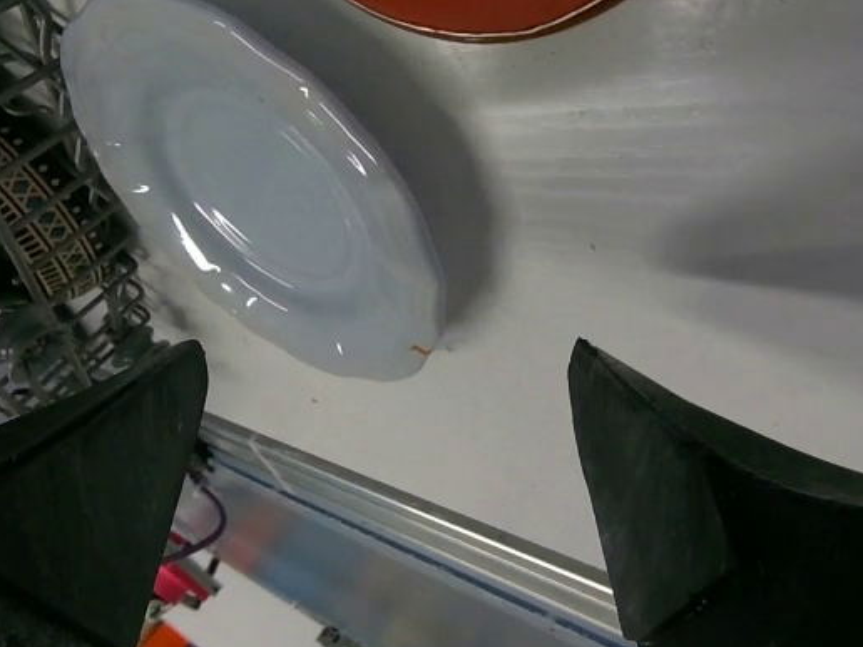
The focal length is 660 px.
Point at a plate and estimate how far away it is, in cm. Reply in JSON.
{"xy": [245, 171], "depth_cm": 22.4}
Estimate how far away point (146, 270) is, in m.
0.35
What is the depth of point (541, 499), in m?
0.28
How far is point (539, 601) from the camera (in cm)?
36.3
